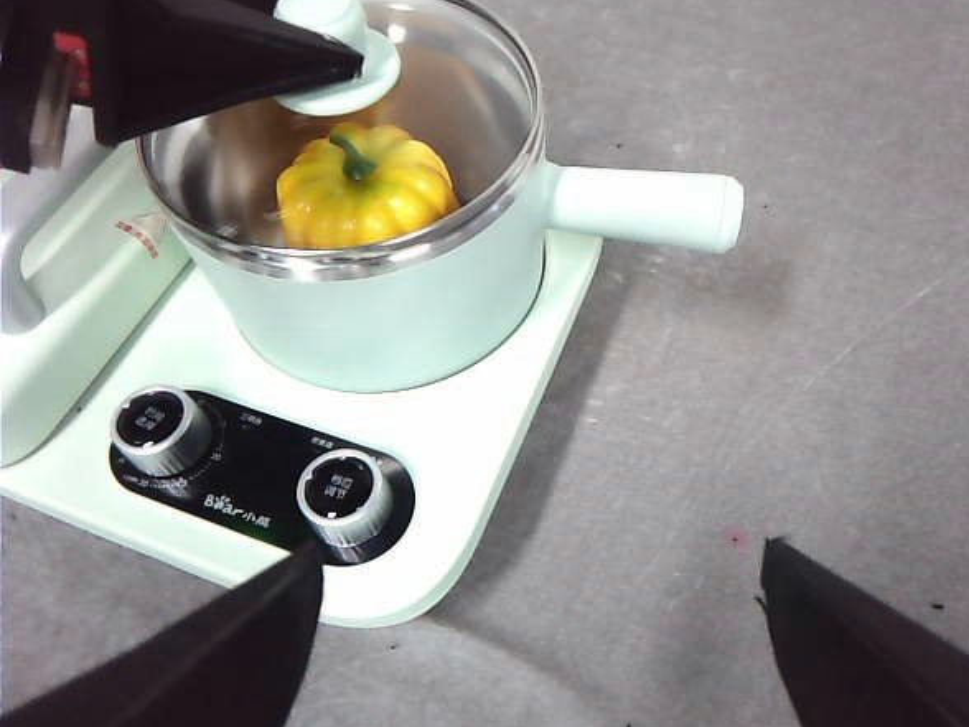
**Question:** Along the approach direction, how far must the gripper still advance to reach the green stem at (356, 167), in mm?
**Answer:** 233 millimetres

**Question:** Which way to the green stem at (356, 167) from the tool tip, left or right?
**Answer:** left

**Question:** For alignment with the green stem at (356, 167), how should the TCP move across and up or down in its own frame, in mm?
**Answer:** left by 80 millimetres, then up by 44 millimetres

